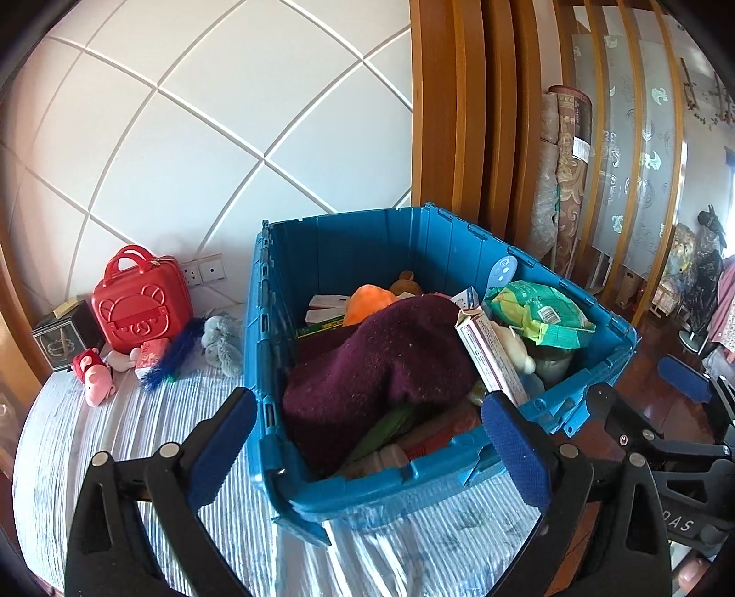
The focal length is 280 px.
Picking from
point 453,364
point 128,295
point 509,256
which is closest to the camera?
point 453,364

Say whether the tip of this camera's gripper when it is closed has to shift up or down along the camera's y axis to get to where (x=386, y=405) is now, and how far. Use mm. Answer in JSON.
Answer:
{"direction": "down", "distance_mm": 34}

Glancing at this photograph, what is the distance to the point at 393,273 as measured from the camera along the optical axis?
2.388 ft

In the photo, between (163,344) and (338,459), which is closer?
(338,459)

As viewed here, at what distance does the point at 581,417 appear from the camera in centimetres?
29.1

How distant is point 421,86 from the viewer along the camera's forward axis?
59.1 cm

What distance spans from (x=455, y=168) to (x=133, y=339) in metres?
1.07

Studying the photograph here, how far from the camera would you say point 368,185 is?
0.82m

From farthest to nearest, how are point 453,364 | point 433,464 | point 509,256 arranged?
point 509,256
point 453,364
point 433,464

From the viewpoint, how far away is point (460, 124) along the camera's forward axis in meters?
0.66

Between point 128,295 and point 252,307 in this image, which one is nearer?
point 252,307

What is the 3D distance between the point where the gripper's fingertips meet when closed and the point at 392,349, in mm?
67

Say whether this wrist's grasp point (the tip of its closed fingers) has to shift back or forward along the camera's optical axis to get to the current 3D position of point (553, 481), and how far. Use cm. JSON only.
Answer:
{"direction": "back", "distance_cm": 7.6}

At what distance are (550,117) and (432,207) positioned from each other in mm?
783

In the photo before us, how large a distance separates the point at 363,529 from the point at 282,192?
2.694 ft

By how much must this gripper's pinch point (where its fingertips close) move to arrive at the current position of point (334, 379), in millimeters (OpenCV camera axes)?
(-22, 12, 59)

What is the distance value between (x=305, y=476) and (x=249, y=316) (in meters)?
0.19

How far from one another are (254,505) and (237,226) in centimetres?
71.3

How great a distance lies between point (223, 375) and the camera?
0.60 metres

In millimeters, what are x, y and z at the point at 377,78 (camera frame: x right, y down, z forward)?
(31, -691, 632)

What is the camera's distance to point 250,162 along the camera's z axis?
659 mm

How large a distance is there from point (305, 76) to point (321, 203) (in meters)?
0.40

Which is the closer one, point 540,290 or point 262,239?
point 540,290

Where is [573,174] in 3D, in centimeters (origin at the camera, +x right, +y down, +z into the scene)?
(87.2, -57.4, 84.7)

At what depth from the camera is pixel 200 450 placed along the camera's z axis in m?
0.07

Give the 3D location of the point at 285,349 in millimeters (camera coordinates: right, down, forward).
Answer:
(-85, 40, 286)

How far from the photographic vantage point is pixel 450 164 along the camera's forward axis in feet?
2.45
